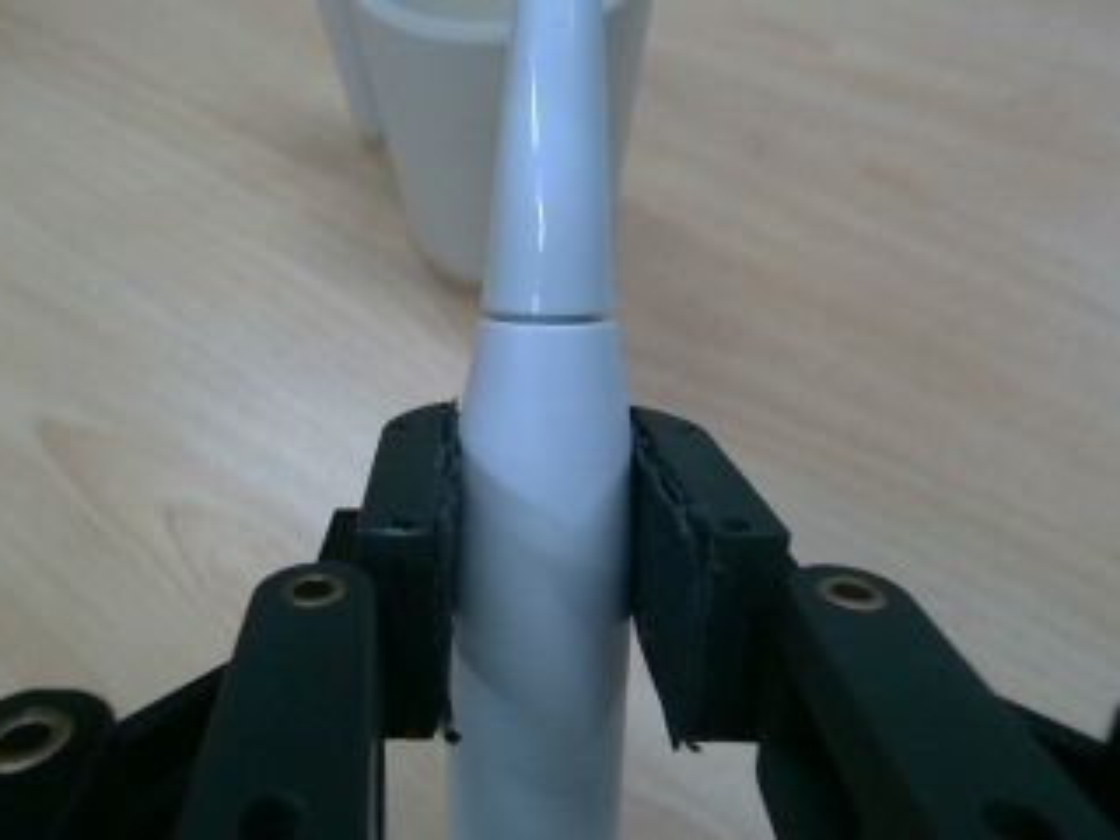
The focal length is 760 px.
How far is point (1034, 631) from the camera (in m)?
0.187
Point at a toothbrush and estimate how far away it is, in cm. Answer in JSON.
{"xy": [544, 407], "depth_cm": 8.6}
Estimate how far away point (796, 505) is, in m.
0.207
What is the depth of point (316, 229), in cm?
27.0
